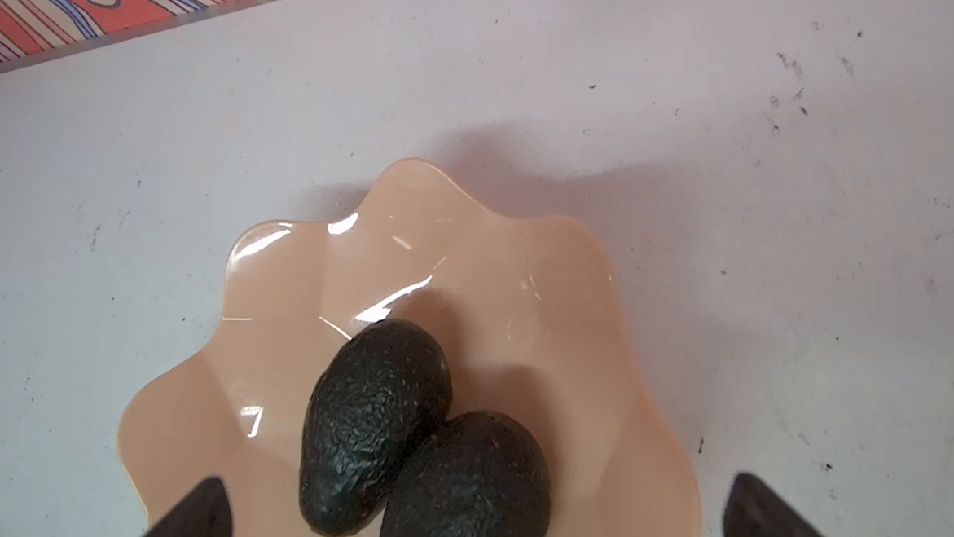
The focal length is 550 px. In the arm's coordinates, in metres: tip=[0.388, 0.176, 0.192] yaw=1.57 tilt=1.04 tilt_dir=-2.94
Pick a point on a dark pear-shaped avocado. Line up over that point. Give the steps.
Dark pear-shaped avocado: pixel (464, 523)
Where the gripper would land: (589, 526)
Gap right in the picture ≈ -0.041 m
Gap up in the picture ≈ 0.001 m
Picture right, in the arm's axes = (cos(yaw), sin(yaw)) = (cos(1.57), sin(1.57)) = (0.001, 1.000)
Picture up, in the arm's axes = (-sin(yaw), cos(yaw)) = (-1.000, 0.001)
Move = gap right × picture right + gap up × picture up = -0.041 × (0.001, 1.000) + 0.001 × (-1.000, 0.001) = (-0.001, -0.041) m
New position = tip + move = (0.388, 0.176) + (-0.001, -0.041) = (0.387, 0.135) m
Distance to move = √((-0.001)² + (-0.041)²) = 0.041 m
Lined up before moving (within 0.02 m)? 0.041 ≥ 0.02, so no
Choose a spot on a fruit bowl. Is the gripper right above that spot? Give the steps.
Fruit bowl: pixel (503, 285)
Where the gripper would land: (589, 526)
Gap right in the picture ≈ -0.030 m
Gap up in the picture ≈ 0.096 m
Picture right, in the arm's axes = (cos(yaw), sin(yaw)) = (cos(1.57), sin(1.57)) = (0.001, 1.000)
Picture up, in the arm's axes = (-sin(yaw), cos(yaw)) = (-1.000, 0.001)
Move = gap right × picture right + gap up × picture up = -0.030 × (0.001, 1.000) + 0.096 × (-1.000, 0.001) = (-0.096, -0.030) m
New position = tip + move = (0.388, 0.176) + (-0.096, -0.030) = (0.292, 0.146) m
Distance to move = √((-0.096)² + (-0.030)²) = 0.101 m
Lined up (within 0.02 m)? 0.101 ≥ 0.02, so no
